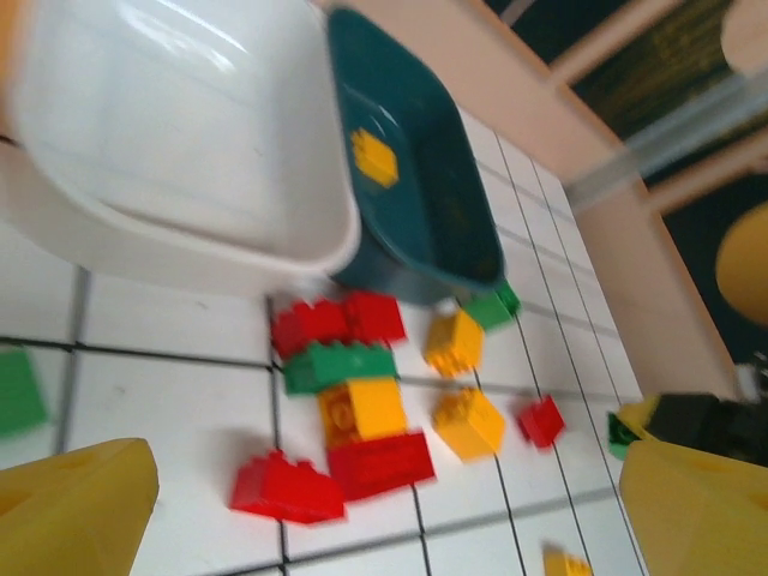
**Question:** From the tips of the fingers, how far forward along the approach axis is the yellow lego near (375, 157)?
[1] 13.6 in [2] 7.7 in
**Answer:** 1

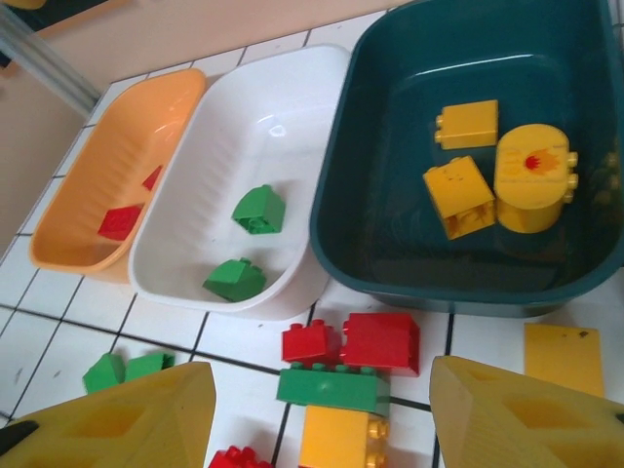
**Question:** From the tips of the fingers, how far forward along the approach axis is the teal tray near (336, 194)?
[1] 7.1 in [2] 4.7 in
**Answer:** 1

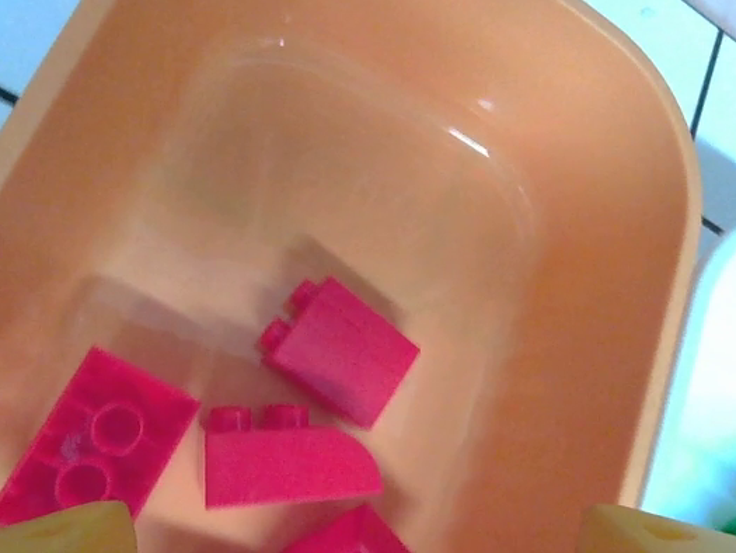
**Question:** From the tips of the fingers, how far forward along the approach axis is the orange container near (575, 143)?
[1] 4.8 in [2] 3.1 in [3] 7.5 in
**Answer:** 1

